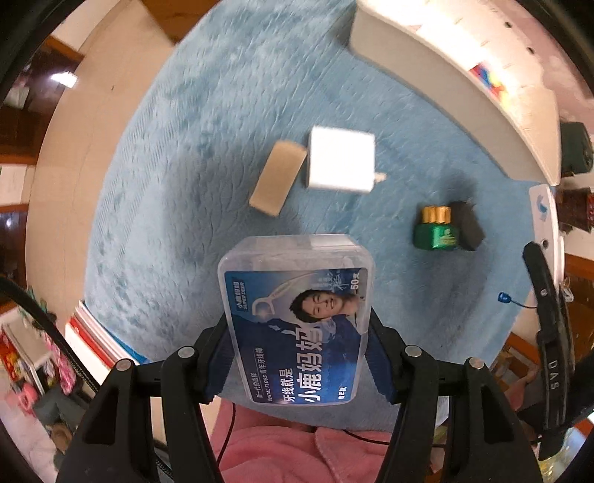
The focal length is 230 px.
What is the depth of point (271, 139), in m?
0.194
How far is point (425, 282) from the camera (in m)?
0.225
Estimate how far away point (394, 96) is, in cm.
19.0
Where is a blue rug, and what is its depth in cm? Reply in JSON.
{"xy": [193, 156], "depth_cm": 19.3}
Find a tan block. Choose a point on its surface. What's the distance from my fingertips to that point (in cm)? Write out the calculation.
Where the fingertips would meet: at (297, 307), depth ~ 13.1 cm
Tan block: at (278, 178), depth ~ 16.7 cm
Forward = object depth - fingertip depth = 16.7 - 13.1 = 3.6 cm
Right of the fingertips ~ -1.4 cm
Down from the fingertips ~ -8.7 cm
Straight-line distance = sqrt(forward**2 + right**2 + down**2) = sqrt(3.6**2 + (-1.4)**2 + (-8.7)**2) = 9.5 cm
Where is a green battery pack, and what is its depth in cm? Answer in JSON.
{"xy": [436, 229], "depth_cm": 18.4}
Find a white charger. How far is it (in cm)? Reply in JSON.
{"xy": [340, 162], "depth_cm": 17.5}
